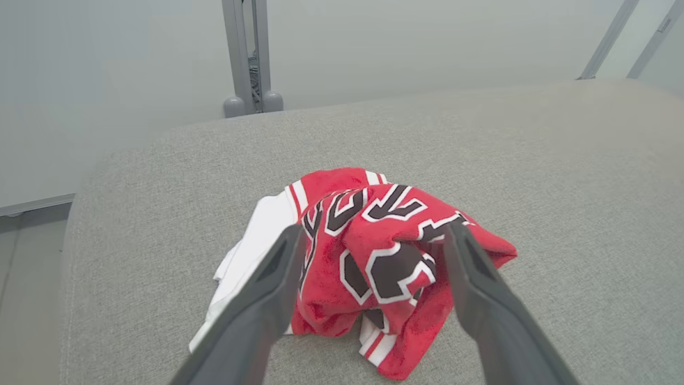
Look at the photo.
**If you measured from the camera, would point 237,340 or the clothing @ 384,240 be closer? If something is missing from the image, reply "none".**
Point 237,340.

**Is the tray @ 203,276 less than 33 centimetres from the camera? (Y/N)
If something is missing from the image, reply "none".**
none

